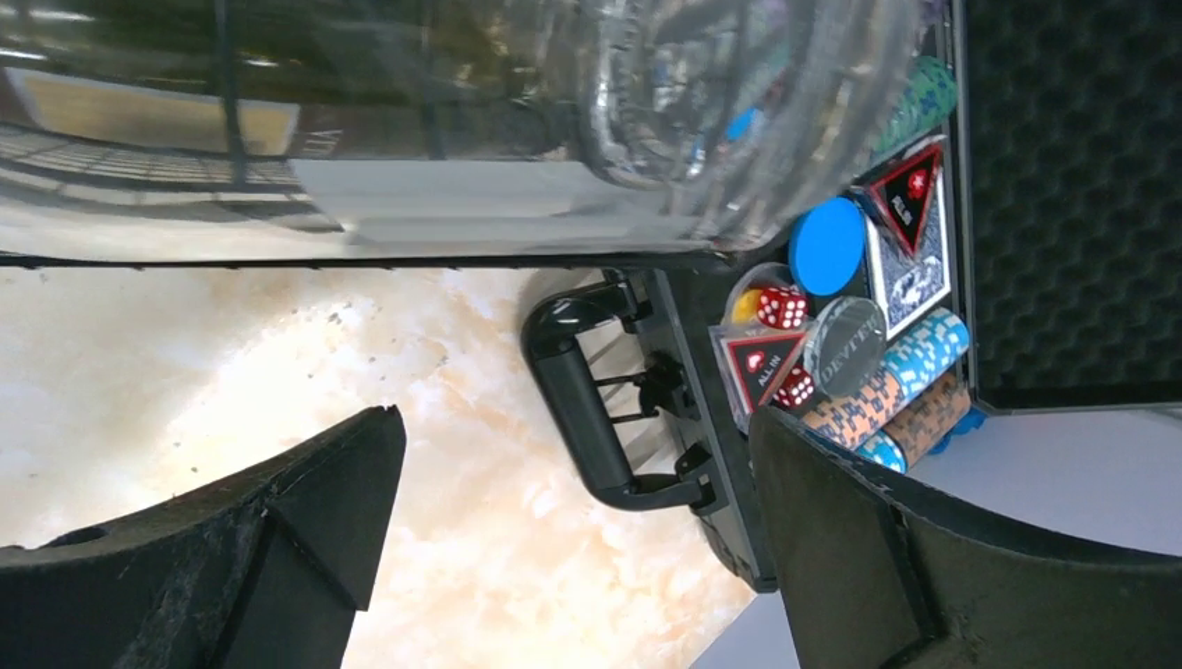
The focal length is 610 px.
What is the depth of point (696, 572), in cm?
41.5
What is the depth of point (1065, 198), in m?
0.359
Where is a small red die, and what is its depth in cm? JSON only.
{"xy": [781, 300], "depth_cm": 30.4}
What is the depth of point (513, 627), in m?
0.346
